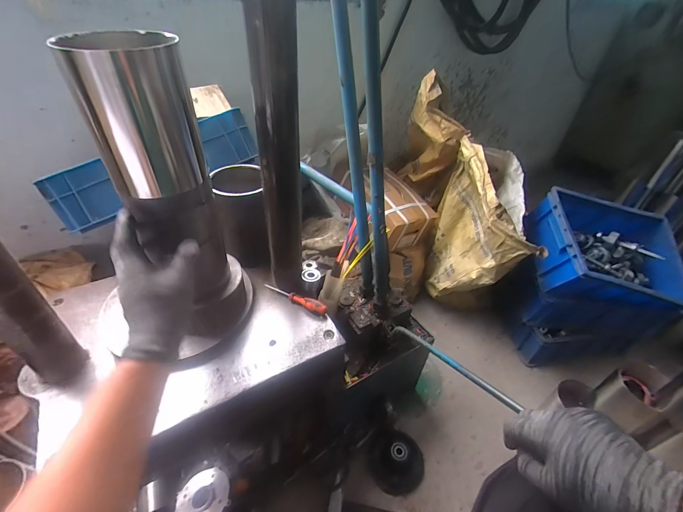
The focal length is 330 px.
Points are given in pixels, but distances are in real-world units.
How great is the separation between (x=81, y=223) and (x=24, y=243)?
1.400 feet

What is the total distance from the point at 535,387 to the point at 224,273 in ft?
3.64

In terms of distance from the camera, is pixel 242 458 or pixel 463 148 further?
pixel 463 148

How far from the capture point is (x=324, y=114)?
1.18 m

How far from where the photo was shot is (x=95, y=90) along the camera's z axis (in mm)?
354

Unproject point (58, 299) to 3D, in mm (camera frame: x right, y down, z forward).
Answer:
(-557, 85, 656)

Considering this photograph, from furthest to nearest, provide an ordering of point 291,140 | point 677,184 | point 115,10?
point 677,184
point 115,10
point 291,140

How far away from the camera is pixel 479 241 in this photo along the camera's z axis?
3.384ft

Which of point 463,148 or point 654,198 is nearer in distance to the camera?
point 463,148

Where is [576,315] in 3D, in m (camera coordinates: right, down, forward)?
(0.729, 0.184, 1.035)

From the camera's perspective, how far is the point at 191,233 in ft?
1.58

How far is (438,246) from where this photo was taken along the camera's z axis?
122.2cm

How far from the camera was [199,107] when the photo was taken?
781 mm

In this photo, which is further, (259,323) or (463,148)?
(463,148)

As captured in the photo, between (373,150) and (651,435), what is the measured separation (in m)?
0.87

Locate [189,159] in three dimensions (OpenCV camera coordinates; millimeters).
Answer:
(-202, -129, 445)

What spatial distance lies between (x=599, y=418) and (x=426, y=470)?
0.65 metres

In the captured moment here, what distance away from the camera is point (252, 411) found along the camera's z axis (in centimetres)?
82.9

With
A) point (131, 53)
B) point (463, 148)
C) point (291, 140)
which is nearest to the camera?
point (131, 53)

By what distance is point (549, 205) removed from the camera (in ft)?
3.32

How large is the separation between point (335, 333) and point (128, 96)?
47.4 centimetres

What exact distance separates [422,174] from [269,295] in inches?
33.09

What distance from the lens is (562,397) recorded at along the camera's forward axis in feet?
2.96
